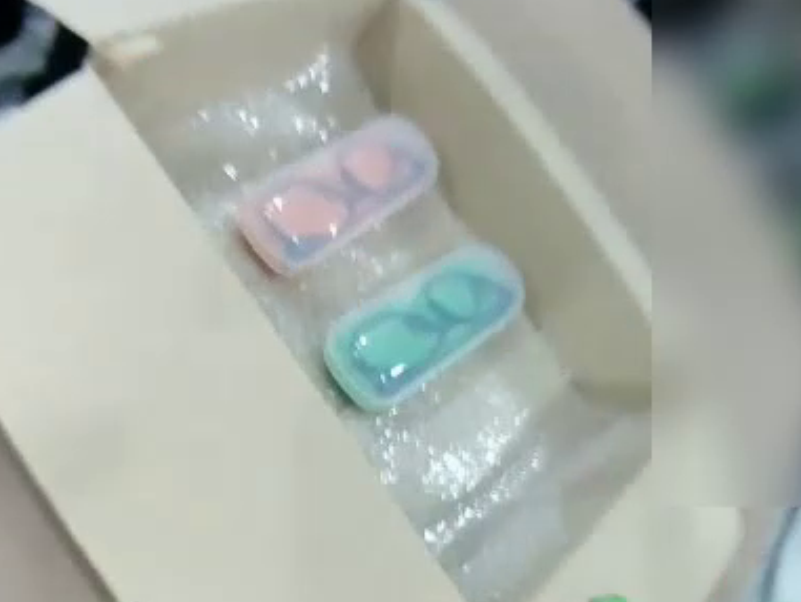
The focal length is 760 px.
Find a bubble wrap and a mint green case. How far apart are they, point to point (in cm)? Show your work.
Bubble wrap: pixel (490, 457), depth ≈ 50.3 cm
Mint green case: pixel (392, 346), depth ≈ 47.8 cm
Gap across the image ≈ 9.9 cm
Depth gap = 50.3 - 47.8 = 2.5 cm
Distance = √(gap across the image² + depth gap²) = √(9.9² + 2.5²) = 10.2 cm
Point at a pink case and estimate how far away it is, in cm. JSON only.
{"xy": [345, 188], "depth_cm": 48.8}
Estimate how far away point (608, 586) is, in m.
0.403
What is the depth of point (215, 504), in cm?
34.1
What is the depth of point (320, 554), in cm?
34.8
